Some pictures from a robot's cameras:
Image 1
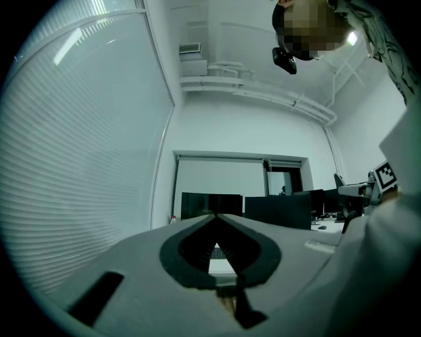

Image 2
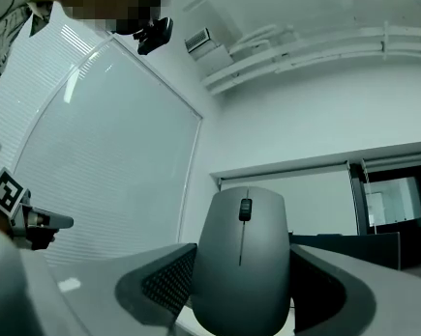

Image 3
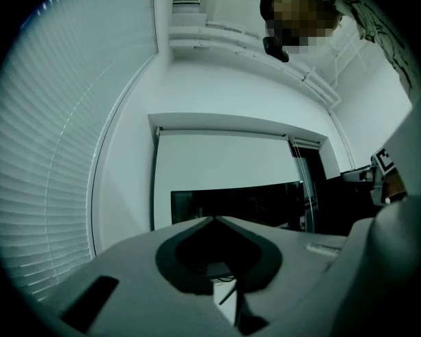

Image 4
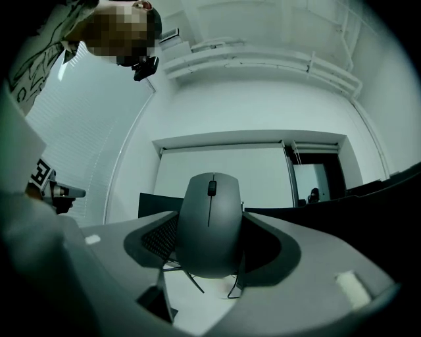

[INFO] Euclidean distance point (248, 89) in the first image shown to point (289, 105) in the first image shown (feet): 3
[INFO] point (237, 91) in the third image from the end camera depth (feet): 6
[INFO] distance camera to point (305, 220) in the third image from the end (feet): 3
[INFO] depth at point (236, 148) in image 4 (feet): 3
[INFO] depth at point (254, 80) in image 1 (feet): 4
